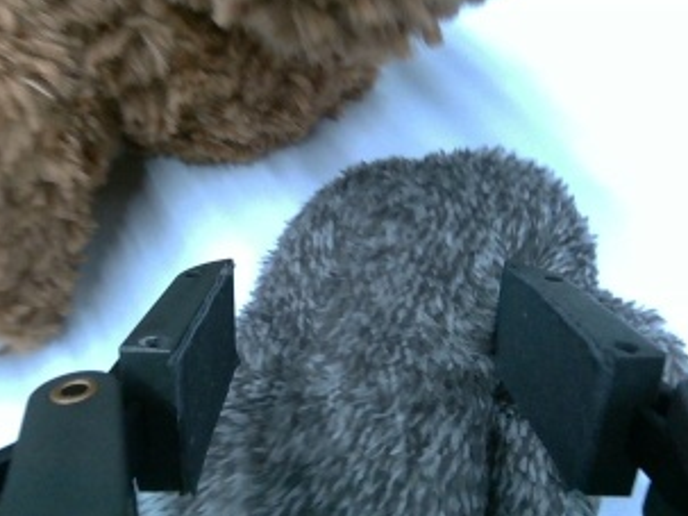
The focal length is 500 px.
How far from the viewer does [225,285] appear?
0.301 ft

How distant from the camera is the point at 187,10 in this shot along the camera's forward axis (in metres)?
0.154

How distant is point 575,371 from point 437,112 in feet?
0.503

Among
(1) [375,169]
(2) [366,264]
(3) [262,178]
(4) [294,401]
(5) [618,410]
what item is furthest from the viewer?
(3) [262,178]

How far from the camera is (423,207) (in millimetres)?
143

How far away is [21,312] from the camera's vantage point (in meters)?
0.151

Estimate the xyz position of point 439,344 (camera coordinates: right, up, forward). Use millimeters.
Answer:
(20, -19, 108)

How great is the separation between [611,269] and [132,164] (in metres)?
0.184

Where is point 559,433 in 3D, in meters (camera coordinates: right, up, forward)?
(0.033, -0.027, 0.078)

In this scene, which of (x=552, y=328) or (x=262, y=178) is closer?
(x=552, y=328)

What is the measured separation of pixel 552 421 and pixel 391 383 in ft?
0.106

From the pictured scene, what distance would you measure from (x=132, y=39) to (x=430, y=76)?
0.404 feet

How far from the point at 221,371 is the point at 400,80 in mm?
167

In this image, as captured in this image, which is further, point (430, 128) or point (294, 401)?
point (430, 128)

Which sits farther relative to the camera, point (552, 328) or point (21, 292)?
point (21, 292)

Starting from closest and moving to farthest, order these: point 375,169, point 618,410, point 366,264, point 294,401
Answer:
point 618,410 → point 294,401 → point 366,264 → point 375,169

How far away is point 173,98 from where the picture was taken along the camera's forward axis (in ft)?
0.547

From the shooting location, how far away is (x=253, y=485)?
3.93 inches

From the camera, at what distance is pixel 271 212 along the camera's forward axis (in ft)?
0.608

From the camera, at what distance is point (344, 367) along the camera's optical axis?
0.111 m

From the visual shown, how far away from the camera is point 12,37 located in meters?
0.140

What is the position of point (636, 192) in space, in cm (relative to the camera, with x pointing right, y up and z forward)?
(10.9, 2.5, 18.9)
